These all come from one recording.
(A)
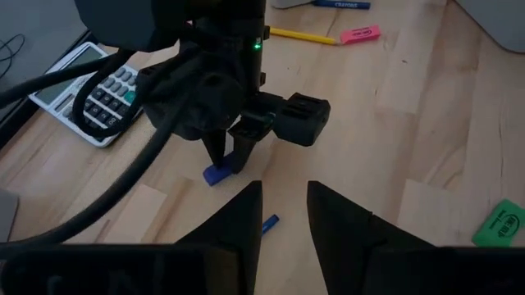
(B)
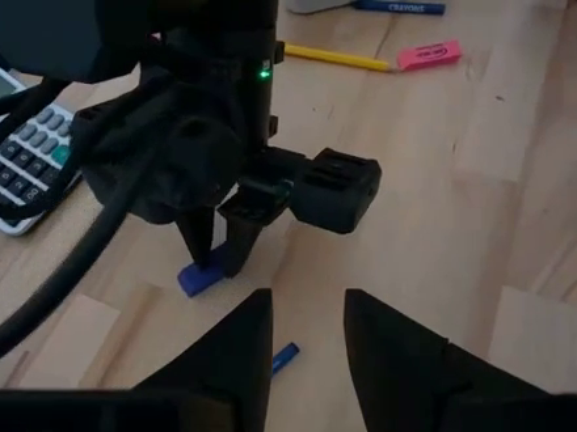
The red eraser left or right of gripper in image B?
Right.
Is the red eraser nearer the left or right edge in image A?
Right.
